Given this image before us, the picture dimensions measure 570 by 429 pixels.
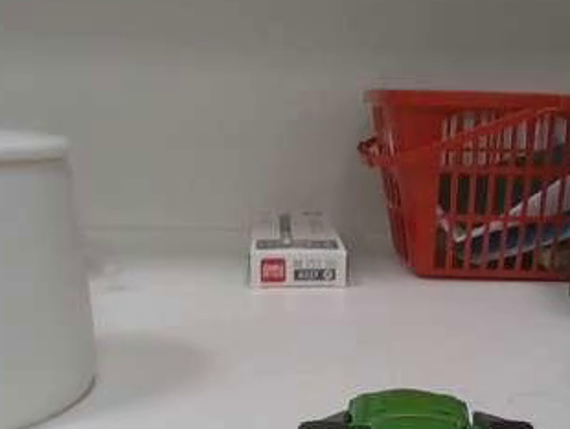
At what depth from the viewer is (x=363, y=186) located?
0.572 metres

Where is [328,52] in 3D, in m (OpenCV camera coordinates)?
(0.034, -0.122, 0.556)

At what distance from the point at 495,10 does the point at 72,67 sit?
32.1cm

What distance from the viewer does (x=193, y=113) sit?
0.567 meters

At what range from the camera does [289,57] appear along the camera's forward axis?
1.827ft

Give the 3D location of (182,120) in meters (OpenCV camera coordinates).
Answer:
(-0.076, -0.071, 0.568)

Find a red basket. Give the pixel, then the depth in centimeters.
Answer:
(497, 181), 41.0 centimeters

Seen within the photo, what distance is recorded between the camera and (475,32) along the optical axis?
549 mm

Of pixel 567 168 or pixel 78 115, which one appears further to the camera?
pixel 78 115

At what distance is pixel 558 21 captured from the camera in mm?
546

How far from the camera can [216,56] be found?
22.00 inches

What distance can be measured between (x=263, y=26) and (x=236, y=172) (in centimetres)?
11.1

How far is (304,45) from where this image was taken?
555 mm

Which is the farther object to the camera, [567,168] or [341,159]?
[341,159]

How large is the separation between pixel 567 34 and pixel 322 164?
0.711 ft

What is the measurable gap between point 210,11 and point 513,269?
11.61 inches

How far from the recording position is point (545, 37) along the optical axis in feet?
1.799

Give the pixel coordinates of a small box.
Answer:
(296,251)
